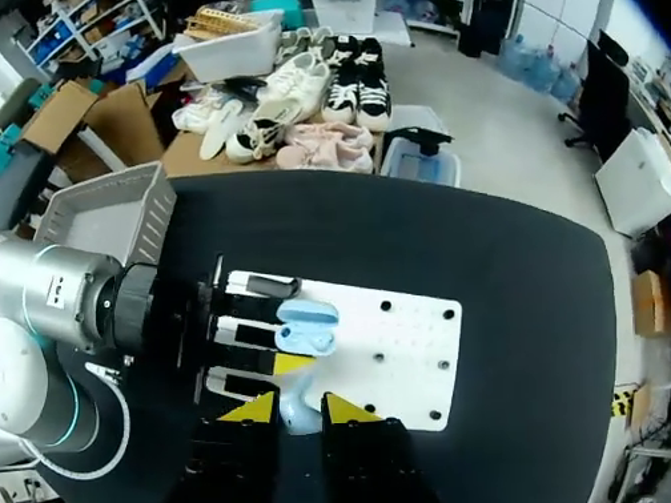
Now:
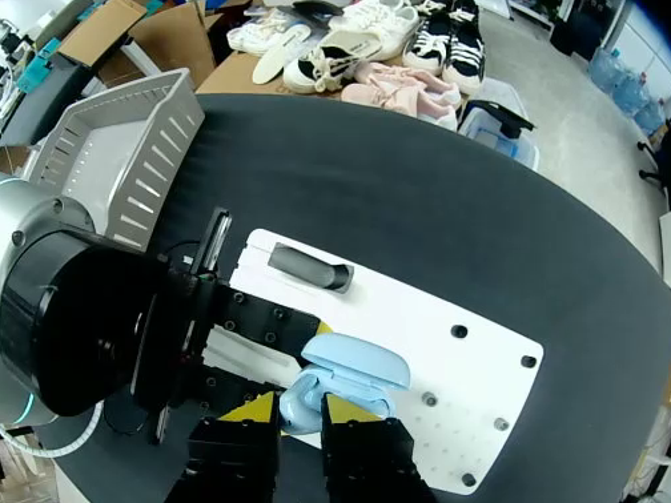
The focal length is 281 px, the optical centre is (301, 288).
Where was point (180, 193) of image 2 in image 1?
[168, 256]
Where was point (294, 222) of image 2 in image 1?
[257, 261]
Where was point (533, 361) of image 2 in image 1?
[451, 313]
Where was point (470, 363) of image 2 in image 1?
[402, 325]
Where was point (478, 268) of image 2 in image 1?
[390, 261]
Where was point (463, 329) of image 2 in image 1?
[388, 303]
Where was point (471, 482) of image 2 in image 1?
[438, 415]
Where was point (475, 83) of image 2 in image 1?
[384, 119]
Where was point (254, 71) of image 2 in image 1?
[201, 148]
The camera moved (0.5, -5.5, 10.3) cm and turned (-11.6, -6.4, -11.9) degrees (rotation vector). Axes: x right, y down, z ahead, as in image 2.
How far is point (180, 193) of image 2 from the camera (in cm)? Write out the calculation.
Match in image 1: (168, 256)
Lens distortion: too large to triangulate
Estimated depth ~ 29.0 cm
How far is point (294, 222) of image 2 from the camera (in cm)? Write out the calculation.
Match in image 1: (257, 261)
Lens distortion: small
Without the rotation = (257, 261) rotated by (11.6, 6.4, 11.9) degrees = (300, 197)
Parallax in y = 197 - 222 = -25 px
Pixels from centre = 197 - 288 = -91 px
Depth = (focal length * move down - pixels from centre * move ahead) / parallax = (281 * (-5.5) - (-91) * 10.3) / (-25) = (-1545.5 - (-937.3)) / (-25) = -608.2 / (-25) = 24.3 cm
